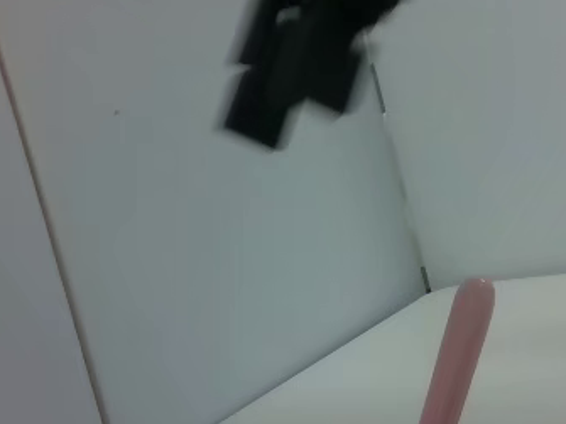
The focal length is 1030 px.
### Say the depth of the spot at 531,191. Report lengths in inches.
~30.7 in

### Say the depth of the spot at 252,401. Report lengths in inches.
~26.1 in

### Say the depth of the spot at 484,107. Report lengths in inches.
~31.0 in

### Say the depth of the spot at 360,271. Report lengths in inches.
~30.6 in

